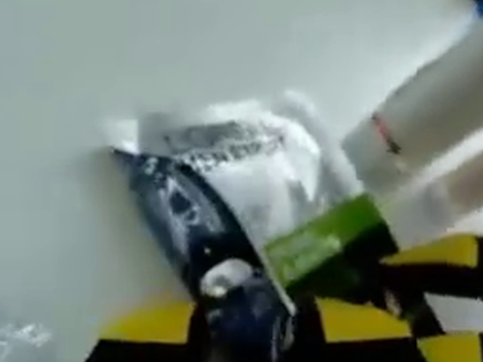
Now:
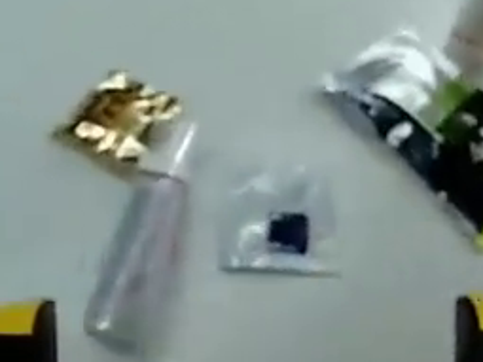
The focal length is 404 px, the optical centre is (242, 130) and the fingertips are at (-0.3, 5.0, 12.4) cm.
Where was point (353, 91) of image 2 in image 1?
[165, 161]
